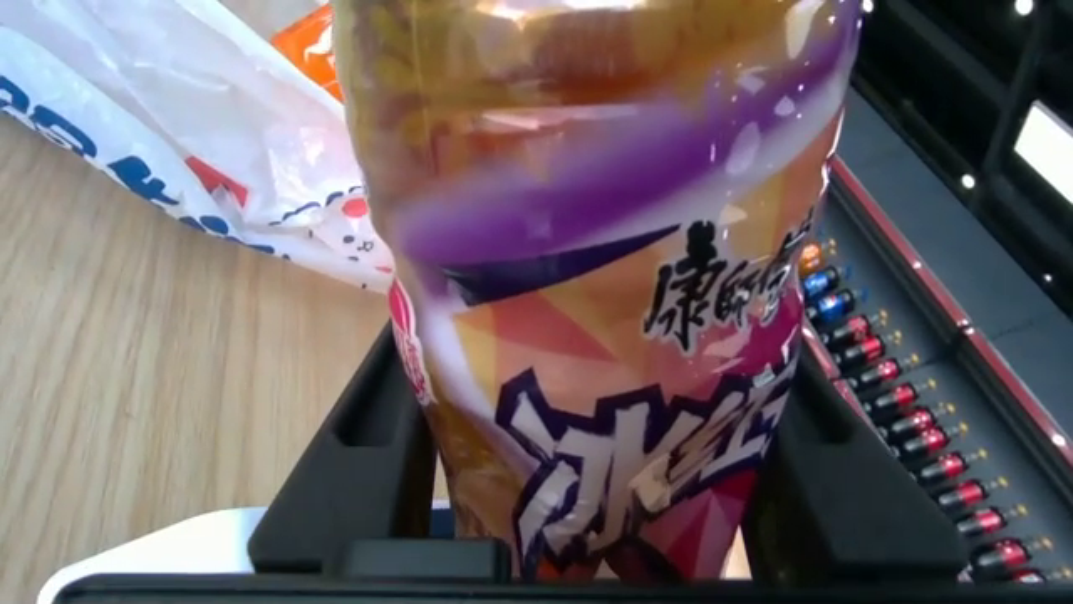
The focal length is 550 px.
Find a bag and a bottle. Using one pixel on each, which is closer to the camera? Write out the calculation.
Bag: at (143, 81), depth ≈ 16.6 cm
Bottle: at (594, 136), depth ≈ 5.3 cm
Comparison: 5.3 < 16.6
Answer: bottle
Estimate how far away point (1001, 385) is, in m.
1.801
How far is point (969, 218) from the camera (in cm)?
223.9
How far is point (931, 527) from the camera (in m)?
0.065
